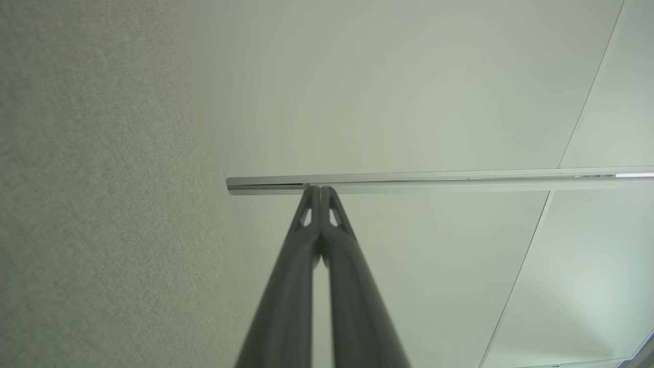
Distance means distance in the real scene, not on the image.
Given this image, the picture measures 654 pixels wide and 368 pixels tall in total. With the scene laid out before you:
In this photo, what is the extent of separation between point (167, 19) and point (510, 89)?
0.75m

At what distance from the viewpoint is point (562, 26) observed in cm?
57.3

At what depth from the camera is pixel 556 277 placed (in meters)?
0.88

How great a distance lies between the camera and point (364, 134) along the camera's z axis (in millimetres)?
696

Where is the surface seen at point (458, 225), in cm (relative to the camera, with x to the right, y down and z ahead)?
(43.5, 17.5, 84.4)

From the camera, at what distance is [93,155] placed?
0.544 feet

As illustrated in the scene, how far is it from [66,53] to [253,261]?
2.740 ft

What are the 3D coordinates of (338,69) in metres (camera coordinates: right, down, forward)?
(0.024, -0.255, 0.617)

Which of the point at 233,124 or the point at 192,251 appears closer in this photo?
the point at 192,251

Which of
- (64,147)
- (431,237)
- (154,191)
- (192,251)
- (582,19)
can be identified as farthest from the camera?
(431,237)

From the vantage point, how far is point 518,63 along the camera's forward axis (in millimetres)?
615

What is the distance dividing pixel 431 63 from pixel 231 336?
701 millimetres

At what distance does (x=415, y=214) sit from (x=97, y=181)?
80.2 centimetres

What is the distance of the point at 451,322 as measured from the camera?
104.4 centimetres

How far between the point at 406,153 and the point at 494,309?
784mm

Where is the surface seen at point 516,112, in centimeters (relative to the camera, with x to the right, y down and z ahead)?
(50.7, -16.5, 67.2)

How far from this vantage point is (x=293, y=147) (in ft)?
2.32

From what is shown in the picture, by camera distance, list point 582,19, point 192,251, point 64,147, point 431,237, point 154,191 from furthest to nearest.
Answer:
point 431,237, point 582,19, point 192,251, point 154,191, point 64,147

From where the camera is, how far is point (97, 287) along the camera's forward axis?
0.530ft

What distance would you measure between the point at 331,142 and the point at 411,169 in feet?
0.83

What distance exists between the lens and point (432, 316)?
3.417ft

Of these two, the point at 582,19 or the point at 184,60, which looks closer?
the point at 184,60

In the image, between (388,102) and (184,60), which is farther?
(388,102)
